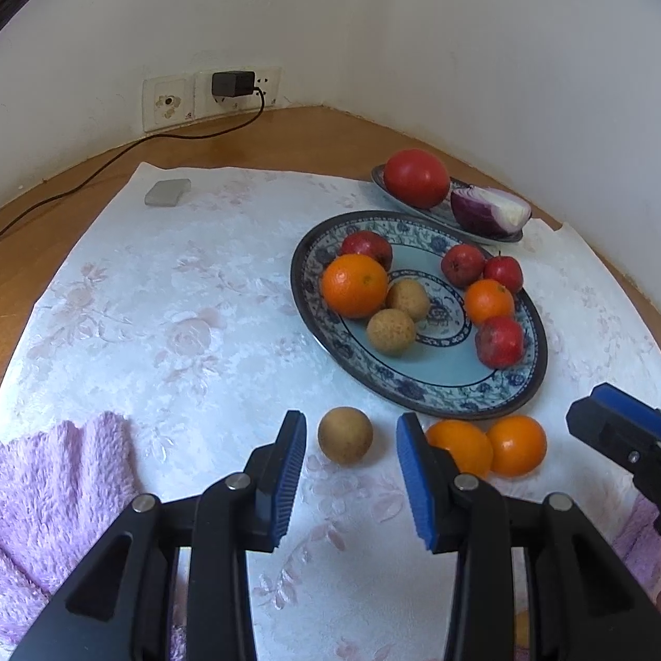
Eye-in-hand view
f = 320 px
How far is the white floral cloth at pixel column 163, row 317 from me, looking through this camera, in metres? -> That's 0.158 m.
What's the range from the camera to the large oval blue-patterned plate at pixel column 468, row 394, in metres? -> Roughly 0.162 m from the viewpoint.
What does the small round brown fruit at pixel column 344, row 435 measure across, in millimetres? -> I'd estimate 23 mm.
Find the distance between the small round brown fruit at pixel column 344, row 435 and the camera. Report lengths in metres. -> 0.123 m.
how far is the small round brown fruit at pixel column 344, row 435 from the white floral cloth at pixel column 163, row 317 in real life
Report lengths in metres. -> Best guess: 0.118 m.
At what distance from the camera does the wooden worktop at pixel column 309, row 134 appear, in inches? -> I'd estimate 16.3 in.
